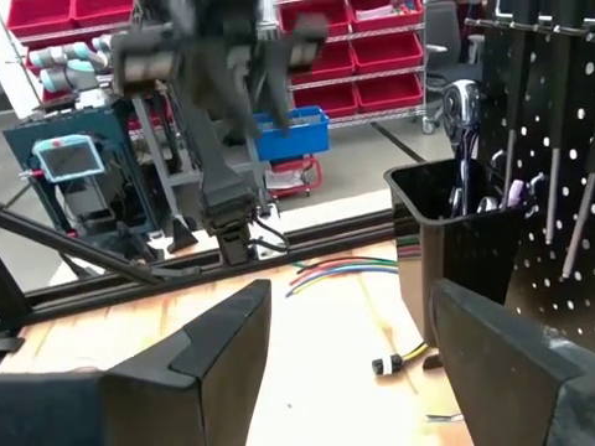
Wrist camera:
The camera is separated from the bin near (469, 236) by 10.5 in.
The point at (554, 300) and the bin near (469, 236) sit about 3.5 in from each other.
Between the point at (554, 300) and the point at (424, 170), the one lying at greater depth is the point at (424, 170).
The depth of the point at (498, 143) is 12.3 in.
